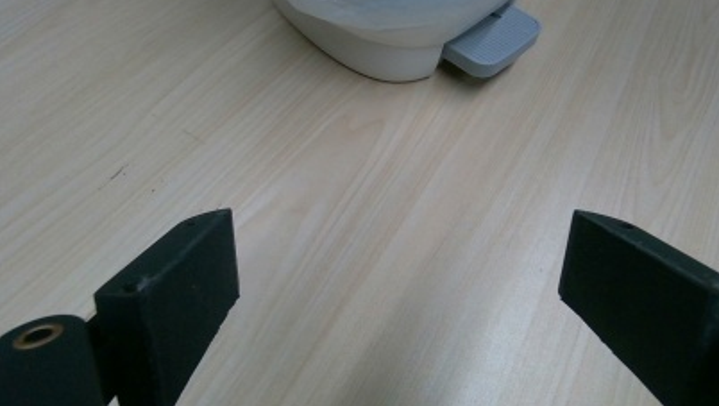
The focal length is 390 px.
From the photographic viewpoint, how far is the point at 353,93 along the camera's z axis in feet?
0.86

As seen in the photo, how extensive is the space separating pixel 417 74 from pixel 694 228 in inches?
7.51

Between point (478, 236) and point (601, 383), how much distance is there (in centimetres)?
8.9

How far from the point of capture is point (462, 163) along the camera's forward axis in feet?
0.78

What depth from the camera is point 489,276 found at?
204 mm

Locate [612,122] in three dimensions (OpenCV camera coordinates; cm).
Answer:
(17.2, -5.5, 25.9)

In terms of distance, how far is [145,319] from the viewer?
0.209ft

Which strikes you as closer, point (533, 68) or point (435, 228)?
point (435, 228)

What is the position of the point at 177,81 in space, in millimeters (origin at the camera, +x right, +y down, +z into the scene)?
(-123, -82, 263)

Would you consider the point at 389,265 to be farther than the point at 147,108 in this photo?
No

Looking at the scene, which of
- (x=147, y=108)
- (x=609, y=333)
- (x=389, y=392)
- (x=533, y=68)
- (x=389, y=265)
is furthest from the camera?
(x=533, y=68)

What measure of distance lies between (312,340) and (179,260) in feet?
0.41

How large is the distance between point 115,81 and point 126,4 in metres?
0.09

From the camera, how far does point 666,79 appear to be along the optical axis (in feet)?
0.93

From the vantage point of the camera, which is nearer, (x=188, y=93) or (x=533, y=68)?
(x=188, y=93)

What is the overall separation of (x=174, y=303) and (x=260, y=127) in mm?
189

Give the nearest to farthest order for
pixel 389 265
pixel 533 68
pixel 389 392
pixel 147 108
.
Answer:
pixel 389 392
pixel 389 265
pixel 147 108
pixel 533 68

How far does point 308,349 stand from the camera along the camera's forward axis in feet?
0.60

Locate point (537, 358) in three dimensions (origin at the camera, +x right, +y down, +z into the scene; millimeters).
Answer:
(86, 75, 184)

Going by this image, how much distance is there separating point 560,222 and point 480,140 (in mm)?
70

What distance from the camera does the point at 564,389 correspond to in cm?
17.8

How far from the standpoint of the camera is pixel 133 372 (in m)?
0.07

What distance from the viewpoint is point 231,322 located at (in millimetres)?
188
